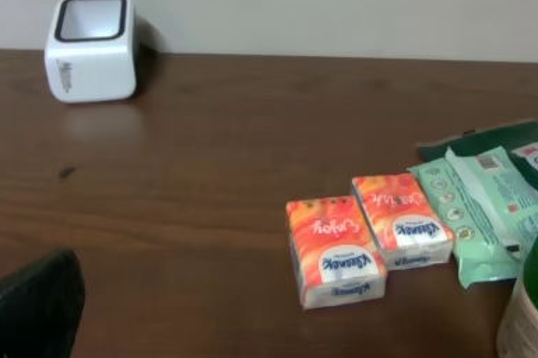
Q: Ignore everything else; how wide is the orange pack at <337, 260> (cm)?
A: 5.3
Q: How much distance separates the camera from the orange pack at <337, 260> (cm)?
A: 28.1
